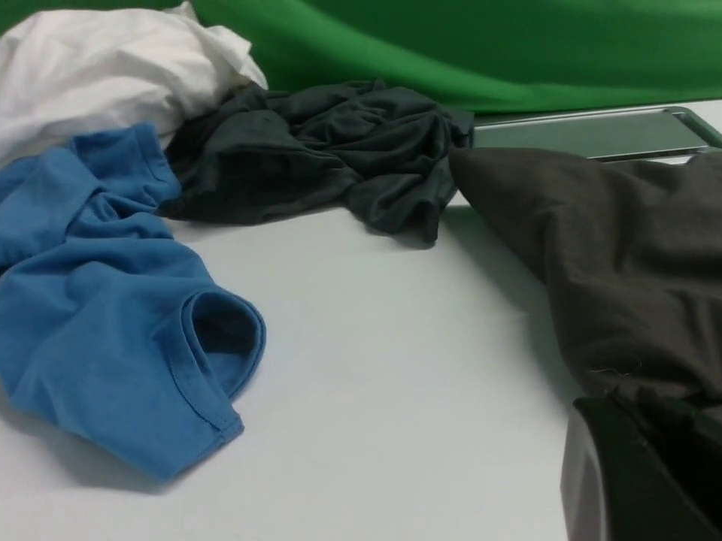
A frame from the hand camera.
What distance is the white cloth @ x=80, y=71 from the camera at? 0.484m from the camera.
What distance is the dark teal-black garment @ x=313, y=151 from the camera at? 0.501m from the camera.
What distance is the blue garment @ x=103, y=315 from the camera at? 0.340m from the camera.
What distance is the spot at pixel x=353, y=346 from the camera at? 0.383m from the camera.
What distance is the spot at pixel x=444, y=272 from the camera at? 0.438m from the camera.
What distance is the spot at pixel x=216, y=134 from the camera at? 0.489m from the camera.
